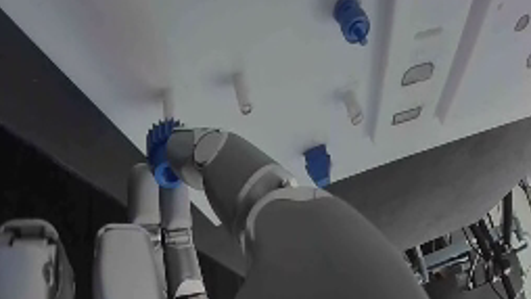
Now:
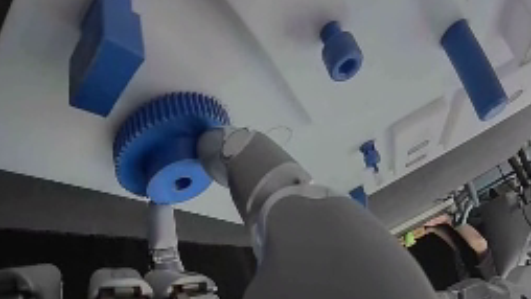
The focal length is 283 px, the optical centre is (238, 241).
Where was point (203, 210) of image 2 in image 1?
[35, 21]
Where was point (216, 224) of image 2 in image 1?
[72, 105]
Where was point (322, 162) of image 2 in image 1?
out of view
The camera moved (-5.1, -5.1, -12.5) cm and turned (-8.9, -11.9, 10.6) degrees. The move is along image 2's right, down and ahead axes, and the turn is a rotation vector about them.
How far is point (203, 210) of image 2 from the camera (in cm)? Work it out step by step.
Match in image 1: (35, 21)
Lens distortion: too large to triangulate
Estimated depth: about 21.4 cm
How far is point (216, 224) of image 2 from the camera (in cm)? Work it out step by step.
Match in image 1: (72, 105)
Lens distortion: too large to triangulate
Estimated depth: about 26.1 cm
